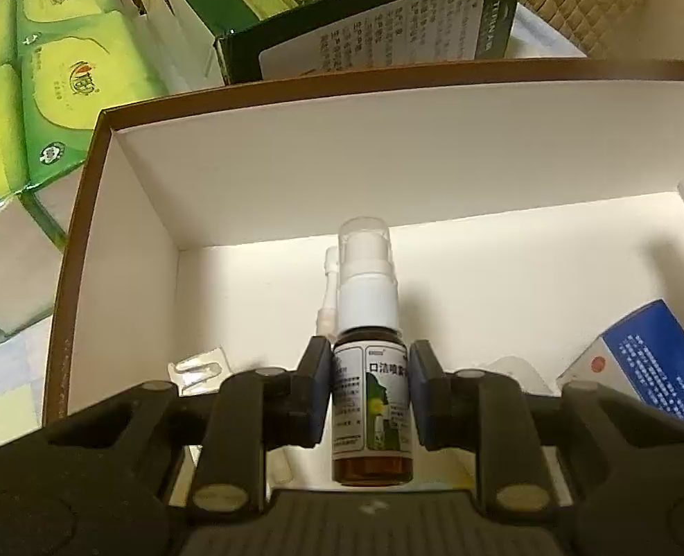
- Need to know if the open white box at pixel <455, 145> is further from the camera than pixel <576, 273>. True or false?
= false
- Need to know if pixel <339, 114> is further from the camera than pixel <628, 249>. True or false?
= false
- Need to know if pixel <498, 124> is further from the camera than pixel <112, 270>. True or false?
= true
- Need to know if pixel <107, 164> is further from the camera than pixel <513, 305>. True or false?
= false
